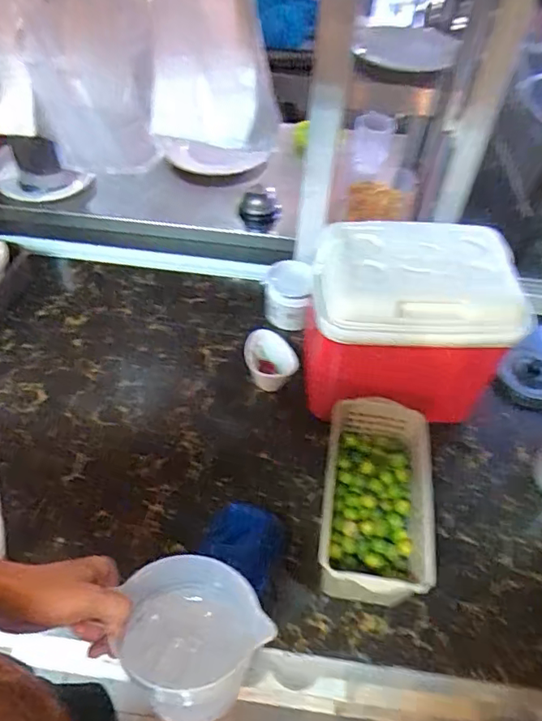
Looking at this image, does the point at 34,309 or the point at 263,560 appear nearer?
the point at 263,560

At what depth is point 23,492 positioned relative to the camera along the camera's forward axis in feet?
2.646

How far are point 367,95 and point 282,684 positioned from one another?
3.804 feet

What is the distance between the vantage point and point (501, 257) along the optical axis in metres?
0.780

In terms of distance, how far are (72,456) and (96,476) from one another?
0.055m

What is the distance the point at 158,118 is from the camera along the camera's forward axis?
0.826 m

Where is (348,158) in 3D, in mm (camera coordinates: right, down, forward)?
(202, -527, 1401)

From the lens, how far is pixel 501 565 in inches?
30.22

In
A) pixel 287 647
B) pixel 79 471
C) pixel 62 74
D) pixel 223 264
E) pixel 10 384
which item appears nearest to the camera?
pixel 287 647

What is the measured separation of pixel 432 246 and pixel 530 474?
0.395 metres

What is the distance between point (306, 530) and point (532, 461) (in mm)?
389

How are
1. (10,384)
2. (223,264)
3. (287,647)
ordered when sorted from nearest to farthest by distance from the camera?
(287,647) < (10,384) < (223,264)

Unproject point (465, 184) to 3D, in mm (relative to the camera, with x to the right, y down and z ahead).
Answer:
(390, -355, 1080)

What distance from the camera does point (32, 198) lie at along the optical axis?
1.188 meters

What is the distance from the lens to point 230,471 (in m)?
0.851

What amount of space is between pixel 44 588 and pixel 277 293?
664 millimetres

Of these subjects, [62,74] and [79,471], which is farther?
[79,471]

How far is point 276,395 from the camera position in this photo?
3.096 feet

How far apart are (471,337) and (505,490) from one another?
0.277m

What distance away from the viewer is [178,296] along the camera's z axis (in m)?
1.096

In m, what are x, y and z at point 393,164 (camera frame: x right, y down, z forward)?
(0.282, -0.453, 1.243)

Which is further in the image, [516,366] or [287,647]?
[516,366]

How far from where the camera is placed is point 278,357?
0.926 m
